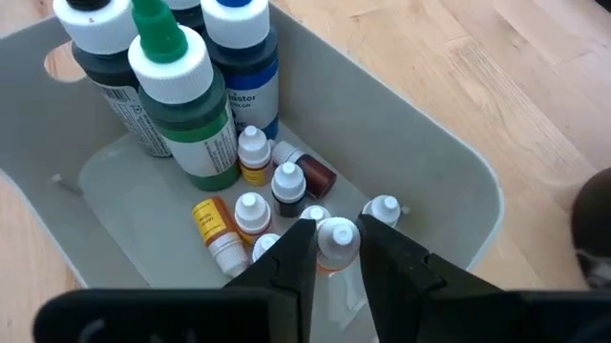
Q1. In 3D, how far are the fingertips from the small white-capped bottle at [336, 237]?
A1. Close to 11mm.

